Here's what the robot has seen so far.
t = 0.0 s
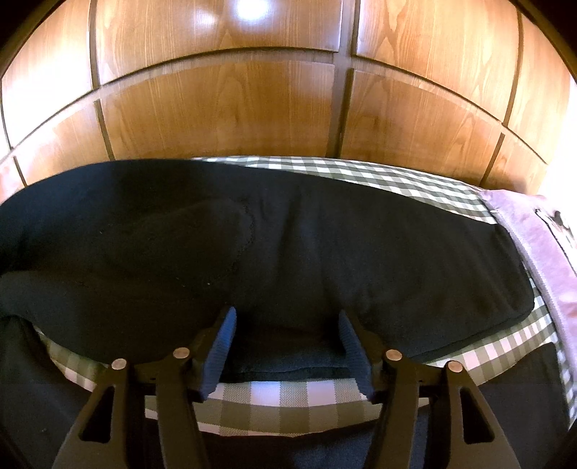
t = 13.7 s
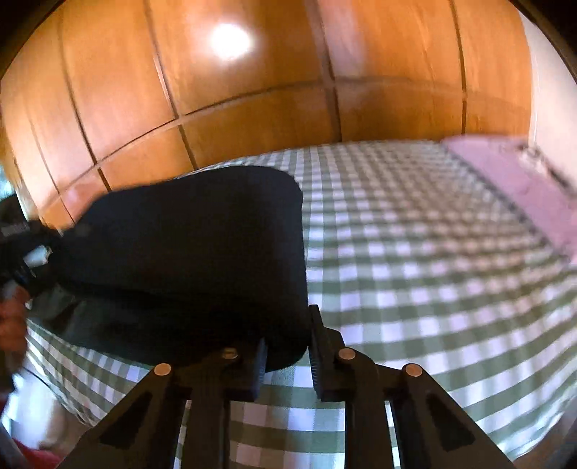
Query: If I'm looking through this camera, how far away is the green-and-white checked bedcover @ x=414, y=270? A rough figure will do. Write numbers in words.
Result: One hundred seventy-one millimetres.
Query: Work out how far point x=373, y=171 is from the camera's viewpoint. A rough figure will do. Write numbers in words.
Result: Three hundred twenty-three millimetres.
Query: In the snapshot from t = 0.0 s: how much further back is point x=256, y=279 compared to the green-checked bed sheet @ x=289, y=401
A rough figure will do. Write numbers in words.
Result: Thirty-nine millimetres.
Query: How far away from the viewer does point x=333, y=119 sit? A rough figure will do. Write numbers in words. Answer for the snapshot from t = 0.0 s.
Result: Two hundred ninety-one millimetres.
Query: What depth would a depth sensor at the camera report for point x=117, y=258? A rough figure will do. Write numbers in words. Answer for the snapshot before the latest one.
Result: One hundred thirty-six millimetres.
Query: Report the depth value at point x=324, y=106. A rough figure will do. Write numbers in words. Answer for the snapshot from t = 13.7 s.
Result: Four hundred ten millimetres.
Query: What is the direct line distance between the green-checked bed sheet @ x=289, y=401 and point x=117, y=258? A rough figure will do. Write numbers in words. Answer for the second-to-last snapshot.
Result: One hundred fifty-seven millimetres.
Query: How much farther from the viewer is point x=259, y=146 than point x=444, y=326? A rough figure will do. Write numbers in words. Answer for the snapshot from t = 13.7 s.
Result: Three hundred fifty-three millimetres.
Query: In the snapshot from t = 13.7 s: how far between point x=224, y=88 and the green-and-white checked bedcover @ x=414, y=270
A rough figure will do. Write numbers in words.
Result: Four hundred ninety-seven millimetres.
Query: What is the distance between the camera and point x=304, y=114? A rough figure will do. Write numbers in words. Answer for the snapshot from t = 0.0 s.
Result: Two hundred eighty-two millimetres.
